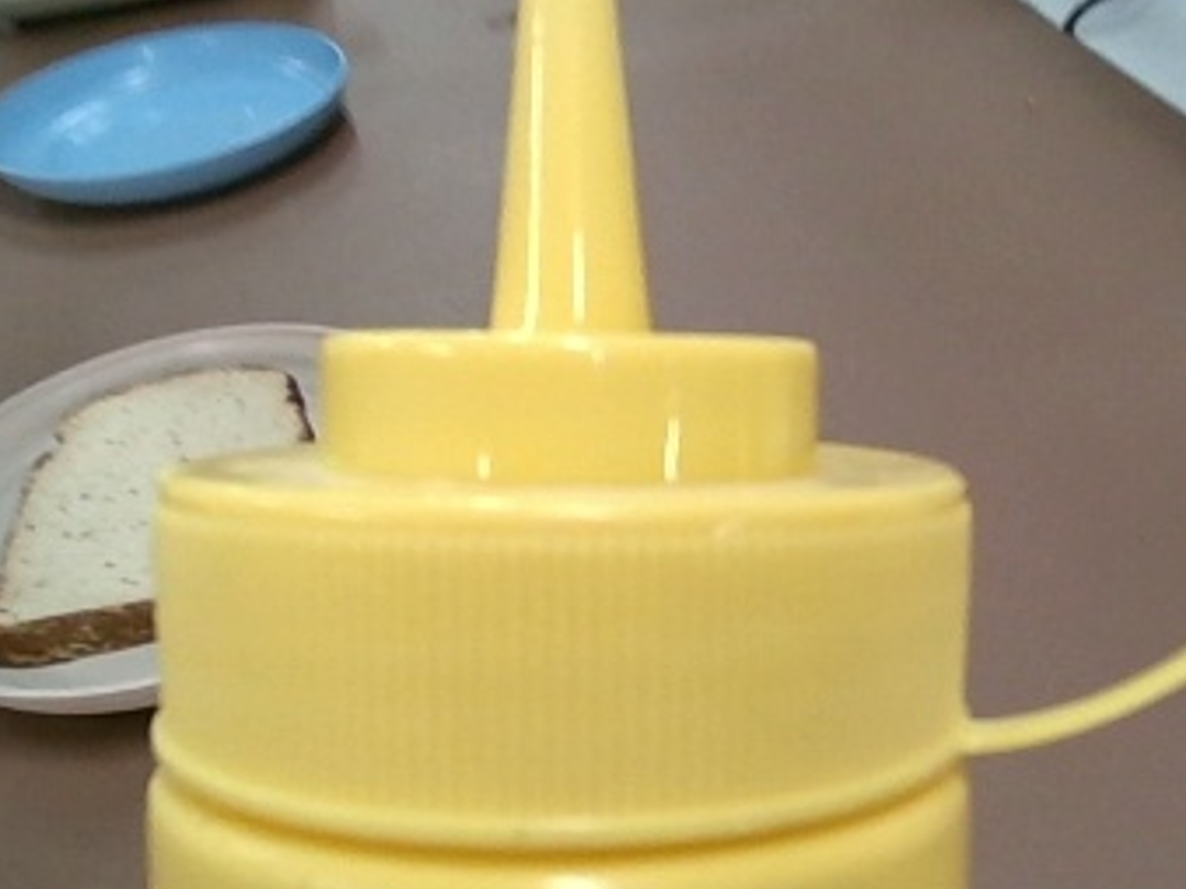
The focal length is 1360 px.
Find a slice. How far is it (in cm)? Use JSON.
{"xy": [75, 582], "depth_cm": 43.6}
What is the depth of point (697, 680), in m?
0.074
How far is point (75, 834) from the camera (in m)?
0.377
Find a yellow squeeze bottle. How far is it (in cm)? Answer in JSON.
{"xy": [558, 803], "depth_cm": 7.3}
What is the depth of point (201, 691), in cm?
8.0
